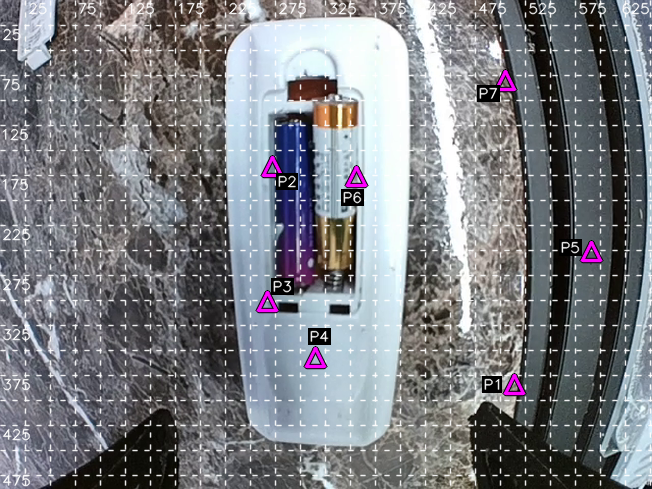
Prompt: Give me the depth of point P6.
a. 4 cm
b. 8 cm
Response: b

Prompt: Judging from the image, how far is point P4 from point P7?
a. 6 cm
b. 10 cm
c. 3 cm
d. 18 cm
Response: b

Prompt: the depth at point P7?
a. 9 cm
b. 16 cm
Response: a

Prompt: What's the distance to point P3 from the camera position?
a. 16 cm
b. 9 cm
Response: b

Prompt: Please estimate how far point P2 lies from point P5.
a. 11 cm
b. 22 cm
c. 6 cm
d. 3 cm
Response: a

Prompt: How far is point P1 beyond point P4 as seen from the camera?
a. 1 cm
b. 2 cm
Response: b

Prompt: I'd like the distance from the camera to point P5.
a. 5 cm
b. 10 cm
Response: b

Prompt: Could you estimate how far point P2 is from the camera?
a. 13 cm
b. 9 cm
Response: b

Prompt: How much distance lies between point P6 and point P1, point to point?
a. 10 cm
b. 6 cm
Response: a

